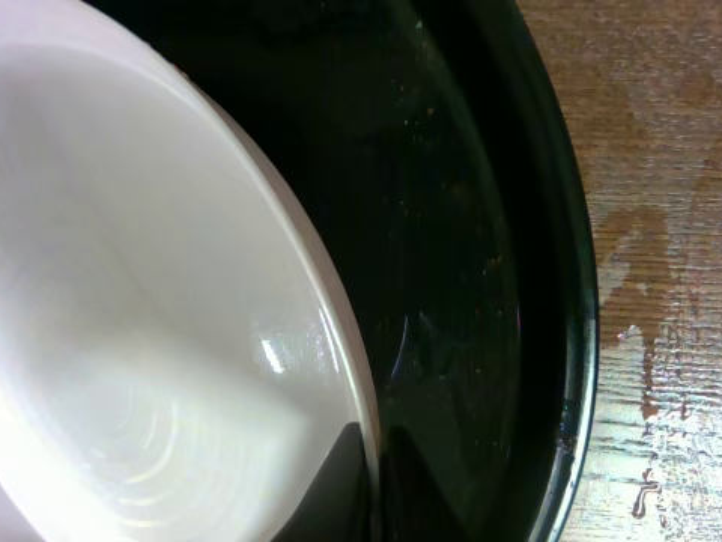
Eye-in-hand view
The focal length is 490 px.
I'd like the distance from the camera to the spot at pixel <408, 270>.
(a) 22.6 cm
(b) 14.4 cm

b

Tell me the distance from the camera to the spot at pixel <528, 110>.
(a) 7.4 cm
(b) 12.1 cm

b

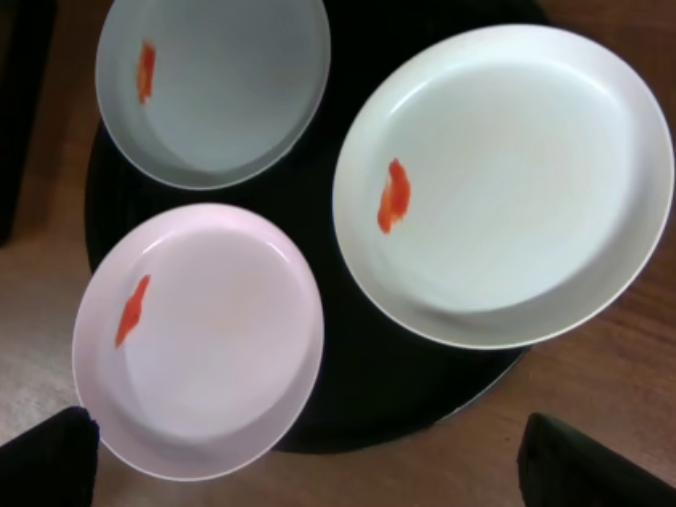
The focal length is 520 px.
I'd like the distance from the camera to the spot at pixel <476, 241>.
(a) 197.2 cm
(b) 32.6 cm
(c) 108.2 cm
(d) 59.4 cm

b

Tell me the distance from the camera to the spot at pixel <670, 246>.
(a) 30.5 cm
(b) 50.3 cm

a

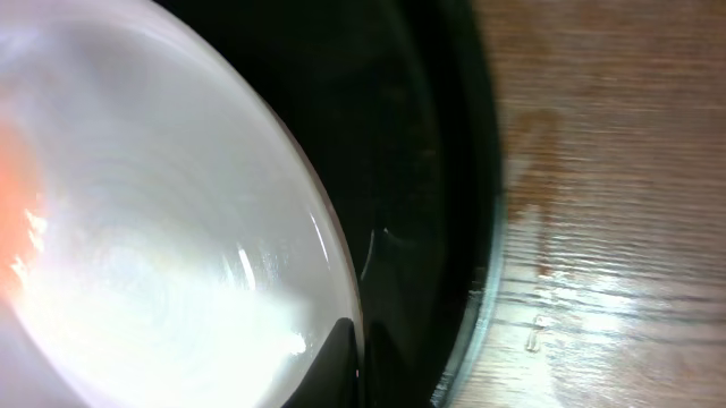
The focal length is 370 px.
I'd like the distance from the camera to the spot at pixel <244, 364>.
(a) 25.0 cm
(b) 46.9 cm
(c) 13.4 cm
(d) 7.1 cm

c

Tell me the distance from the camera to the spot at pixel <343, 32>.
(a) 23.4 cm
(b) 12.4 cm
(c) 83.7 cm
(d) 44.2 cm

b

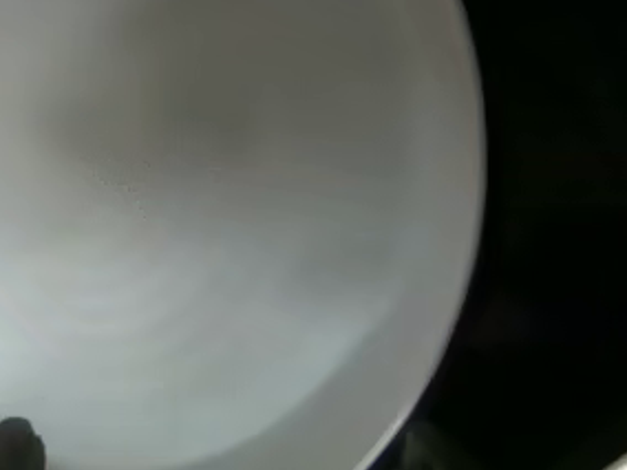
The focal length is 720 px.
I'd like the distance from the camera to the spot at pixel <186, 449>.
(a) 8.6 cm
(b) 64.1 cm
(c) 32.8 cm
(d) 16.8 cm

d

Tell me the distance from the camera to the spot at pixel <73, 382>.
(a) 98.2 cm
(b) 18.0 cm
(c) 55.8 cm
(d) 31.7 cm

b

